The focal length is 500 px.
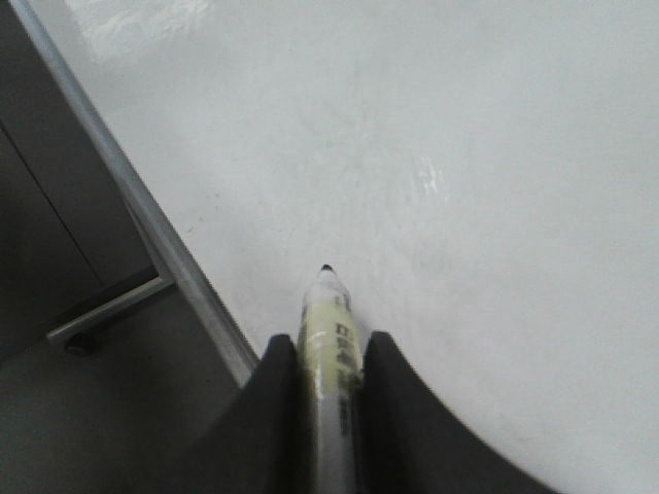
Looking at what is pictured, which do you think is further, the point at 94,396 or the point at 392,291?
the point at 94,396

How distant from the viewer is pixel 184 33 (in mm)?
366

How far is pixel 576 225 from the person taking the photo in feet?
0.632

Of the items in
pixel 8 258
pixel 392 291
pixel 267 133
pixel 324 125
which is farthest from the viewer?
pixel 8 258

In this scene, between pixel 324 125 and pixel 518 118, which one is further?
pixel 324 125

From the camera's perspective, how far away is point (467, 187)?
0.220 meters

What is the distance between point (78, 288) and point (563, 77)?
1243 millimetres

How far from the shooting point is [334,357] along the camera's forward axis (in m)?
0.100

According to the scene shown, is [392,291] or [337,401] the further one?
[392,291]

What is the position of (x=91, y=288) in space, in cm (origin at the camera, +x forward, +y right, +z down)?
(122.7, -58.6, 12.7)

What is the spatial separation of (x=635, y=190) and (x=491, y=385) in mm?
91

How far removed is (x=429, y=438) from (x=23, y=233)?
1160mm

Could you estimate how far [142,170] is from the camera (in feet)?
1.234

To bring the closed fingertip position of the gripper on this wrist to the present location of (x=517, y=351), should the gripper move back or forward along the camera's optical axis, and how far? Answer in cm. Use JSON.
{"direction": "forward", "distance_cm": 8.3}

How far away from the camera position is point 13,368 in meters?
1.285

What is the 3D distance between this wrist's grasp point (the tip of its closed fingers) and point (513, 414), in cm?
11.3

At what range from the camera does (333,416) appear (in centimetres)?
8.8

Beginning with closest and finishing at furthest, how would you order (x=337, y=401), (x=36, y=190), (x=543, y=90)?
(x=337, y=401) → (x=543, y=90) → (x=36, y=190)

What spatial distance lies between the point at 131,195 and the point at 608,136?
1.022 feet

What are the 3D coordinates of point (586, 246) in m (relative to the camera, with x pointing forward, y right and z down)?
(0.190, 0.094, 0.004)

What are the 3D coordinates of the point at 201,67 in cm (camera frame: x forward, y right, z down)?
(34.8, -9.1, -11.6)

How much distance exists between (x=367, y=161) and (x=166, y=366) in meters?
1.138

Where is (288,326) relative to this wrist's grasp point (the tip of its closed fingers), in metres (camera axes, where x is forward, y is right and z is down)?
(0.155, -0.025, 0.017)

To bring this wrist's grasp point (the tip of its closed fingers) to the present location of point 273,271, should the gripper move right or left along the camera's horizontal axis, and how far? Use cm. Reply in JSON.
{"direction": "left", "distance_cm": 3.5}

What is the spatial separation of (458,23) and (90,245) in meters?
1.086

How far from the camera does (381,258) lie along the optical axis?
9.53 inches

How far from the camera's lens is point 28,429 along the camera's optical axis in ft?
3.951
